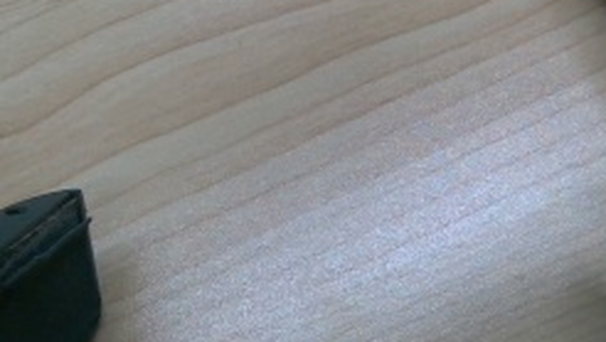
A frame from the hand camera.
1. Tell me how far into the scene the spot at column 18, row 6 sits, measured from the camera. Measure in cm.
13.1
2. How far is it from the spot at column 486, row 55 over to the spot at column 516, row 249, in cm?
4.6
3. In three-dimensional space, how far apart are the spot at column 348, row 82 and the spot at column 18, row 6, in cm?
8.0
4. Depth of the spot at column 486, row 55 from the viewer, in cm?
12.2
5. how far apart the spot at column 230, row 79 and the spot at column 493, row 43
Measure in cm.
6.1
6. What distance separates the spot at column 392, row 119 from the camera, in cm?
11.5
